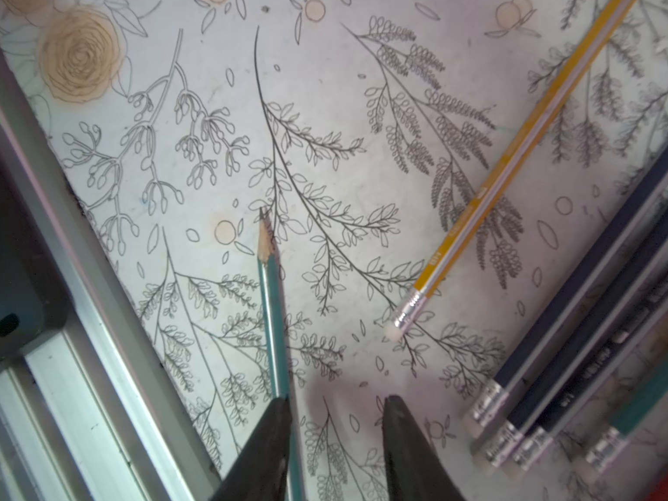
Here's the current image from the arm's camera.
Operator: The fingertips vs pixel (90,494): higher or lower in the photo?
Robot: higher
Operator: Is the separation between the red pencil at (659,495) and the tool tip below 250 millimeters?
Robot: yes
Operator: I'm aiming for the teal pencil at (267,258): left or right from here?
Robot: left
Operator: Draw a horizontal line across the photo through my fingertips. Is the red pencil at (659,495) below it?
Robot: yes
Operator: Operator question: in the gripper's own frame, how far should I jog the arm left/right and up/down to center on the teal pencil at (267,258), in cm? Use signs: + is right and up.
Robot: -2.7, 3.3
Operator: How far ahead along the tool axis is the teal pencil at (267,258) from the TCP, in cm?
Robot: 4.1
